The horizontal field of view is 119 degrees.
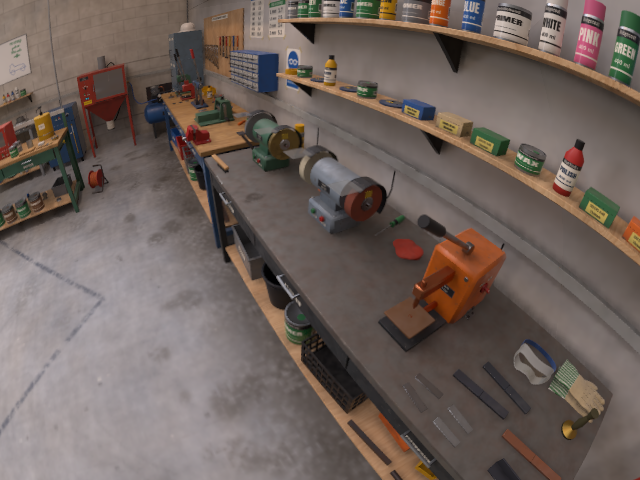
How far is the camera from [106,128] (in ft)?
14.55

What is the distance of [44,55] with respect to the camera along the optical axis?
298.2cm

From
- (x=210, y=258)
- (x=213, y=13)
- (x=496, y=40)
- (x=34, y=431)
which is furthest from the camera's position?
(x=213, y=13)

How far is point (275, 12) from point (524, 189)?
2.11m

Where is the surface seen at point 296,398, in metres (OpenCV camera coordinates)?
(-0.134, 0.901, 1.596)

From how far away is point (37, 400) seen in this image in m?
1.23

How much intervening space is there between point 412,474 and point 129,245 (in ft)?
9.24

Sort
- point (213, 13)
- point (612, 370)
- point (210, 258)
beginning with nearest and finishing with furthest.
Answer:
1. point (612, 370)
2. point (210, 258)
3. point (213, 13)

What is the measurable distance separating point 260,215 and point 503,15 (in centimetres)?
125.1

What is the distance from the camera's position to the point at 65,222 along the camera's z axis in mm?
2713

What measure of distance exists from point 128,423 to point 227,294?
1.16 metres

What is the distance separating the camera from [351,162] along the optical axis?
1762 mm

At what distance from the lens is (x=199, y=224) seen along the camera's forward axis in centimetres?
281.4

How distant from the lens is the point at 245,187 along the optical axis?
160.7cm

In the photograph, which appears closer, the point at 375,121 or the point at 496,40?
the point at 496,40

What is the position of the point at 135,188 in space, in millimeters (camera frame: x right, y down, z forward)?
(-2282, -637, 3320)

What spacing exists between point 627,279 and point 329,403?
4.654 feet

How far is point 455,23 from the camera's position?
35.36 inches

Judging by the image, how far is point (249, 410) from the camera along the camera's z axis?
151.1cm

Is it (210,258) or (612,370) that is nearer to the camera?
(612,370)

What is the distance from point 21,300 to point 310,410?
266.5 centimetres

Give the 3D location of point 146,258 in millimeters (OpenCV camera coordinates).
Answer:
(-1508, 161, 2394)

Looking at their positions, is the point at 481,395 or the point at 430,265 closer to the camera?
the point at 481,395
